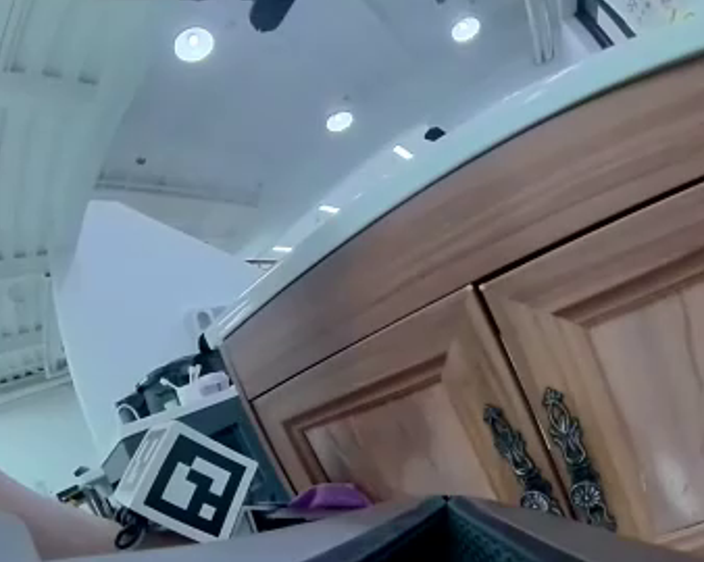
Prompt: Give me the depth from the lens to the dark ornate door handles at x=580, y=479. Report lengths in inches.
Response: 5.5 inches

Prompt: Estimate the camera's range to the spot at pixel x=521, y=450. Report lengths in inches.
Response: 6.5 inches

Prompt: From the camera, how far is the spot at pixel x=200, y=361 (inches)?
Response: 98.9 inches

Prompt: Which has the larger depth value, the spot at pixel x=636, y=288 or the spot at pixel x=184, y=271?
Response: The spot at pixel x=184, y=271

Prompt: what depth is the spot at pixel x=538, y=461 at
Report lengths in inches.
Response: 6.3 inches

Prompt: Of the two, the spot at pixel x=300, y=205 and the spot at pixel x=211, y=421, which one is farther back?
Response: The spot at pixel x=300, y=205

